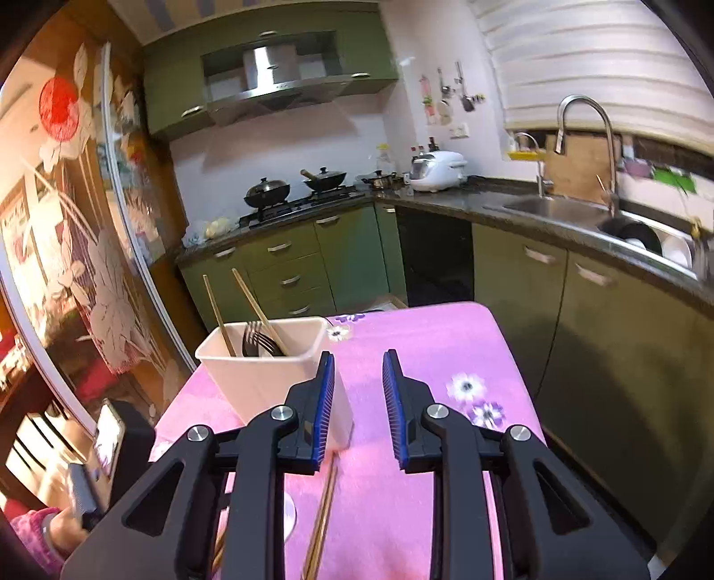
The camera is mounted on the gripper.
What depth would a depth sensor at the camera report for the point at (494, 115) (cm)? Digits only. -> 109.9
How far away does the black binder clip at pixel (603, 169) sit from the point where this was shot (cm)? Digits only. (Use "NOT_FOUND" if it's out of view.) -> NOT_FOUND
At which pixel can you see a dark fork, and how far away, in cm? (Use "NOT_FOUND" if it's out of view.) -> (257, 339), 28.8 cm
At which pixel can you see any holder, and how far away, in cm? (Use "NOT_FOUND" if it's out of view.) -> (263, 370), 23.4 cm
How far do you reckon the point at (408, 111) is from the rice cooker at pixel (439, 170) (cm)? Digits only. (Use "NOT_FOUND" if it's out of view.) -> 78.8
